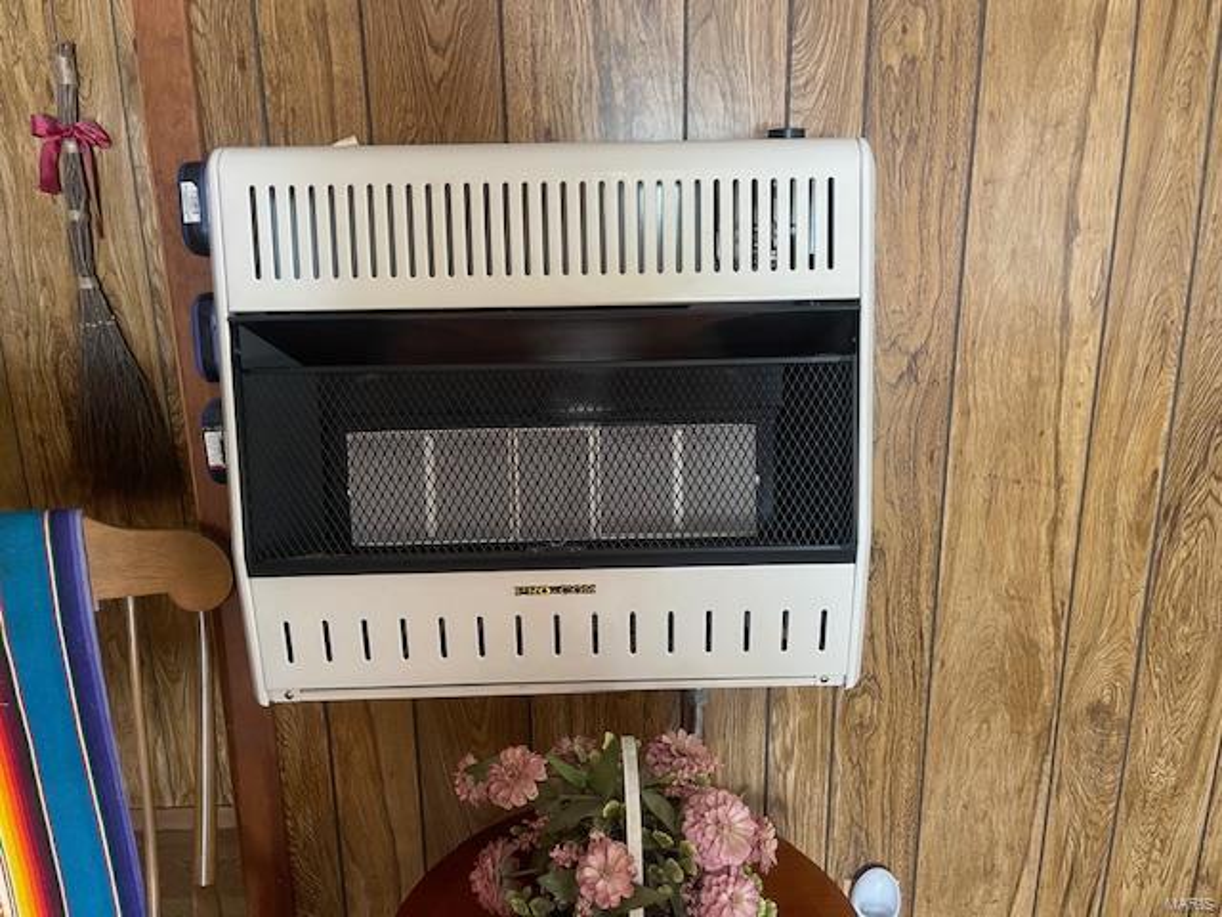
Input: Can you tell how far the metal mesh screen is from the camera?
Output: Depth: 4.1 feet.
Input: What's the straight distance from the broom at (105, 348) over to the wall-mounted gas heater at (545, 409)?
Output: Roughly 1.7 feet.
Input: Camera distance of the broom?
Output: It's roughly 4.6 feet from the lens.
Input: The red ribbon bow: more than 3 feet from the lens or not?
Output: Yes
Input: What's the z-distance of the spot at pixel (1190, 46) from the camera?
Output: Depth: 4.5 feet.
